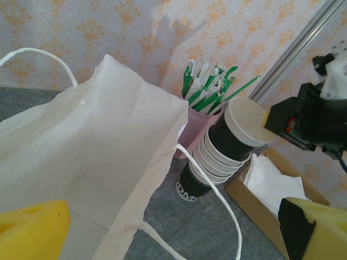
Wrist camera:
What's the approach distance from the fingertips to the bag at 108,135? No need to be exact. Don't use digits.
Answer:
Twenty-two centimetres
how much left or right till im lined up with the bag at 108,135
No need to be exact. Don't use digits.
Answer:
Left by ten centimetres
